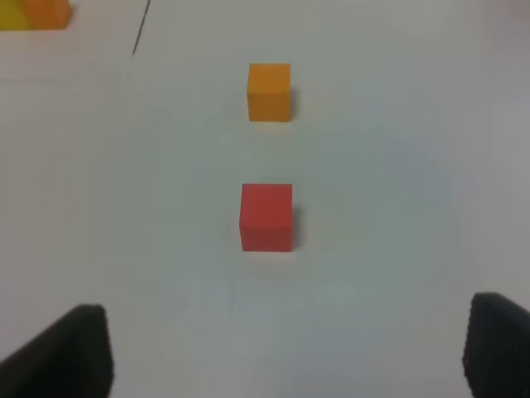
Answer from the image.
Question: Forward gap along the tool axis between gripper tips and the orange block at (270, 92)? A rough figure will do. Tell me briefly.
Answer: 38 cm.

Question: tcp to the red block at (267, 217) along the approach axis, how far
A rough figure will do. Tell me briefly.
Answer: 26 cm ahead.

